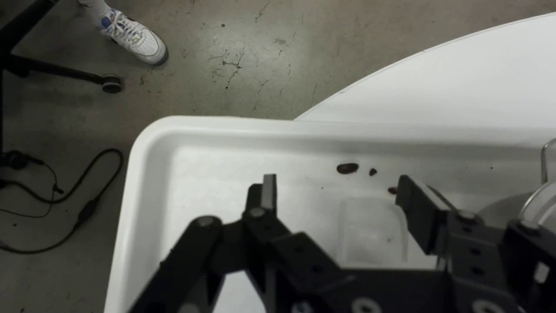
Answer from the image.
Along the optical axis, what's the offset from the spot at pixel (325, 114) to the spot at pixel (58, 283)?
76.5 centimeters.
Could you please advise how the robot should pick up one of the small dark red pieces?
Pinch it gently and slowly
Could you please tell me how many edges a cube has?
A cube has twelve edges.
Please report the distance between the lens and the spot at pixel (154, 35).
110.3 centimeters.
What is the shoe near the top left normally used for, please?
Protecting the foot while walking
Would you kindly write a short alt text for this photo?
A black gripper reaches over a pale bin with a few small dark red pieces in it.
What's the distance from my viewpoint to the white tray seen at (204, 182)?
23.4 centimeters.
